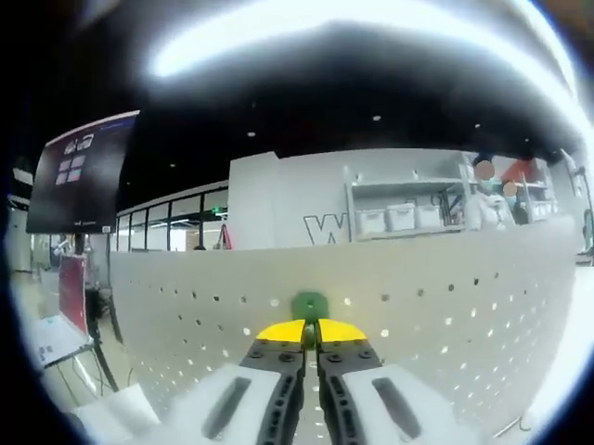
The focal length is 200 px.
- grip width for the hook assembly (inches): 1.0
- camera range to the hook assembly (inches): 4.8
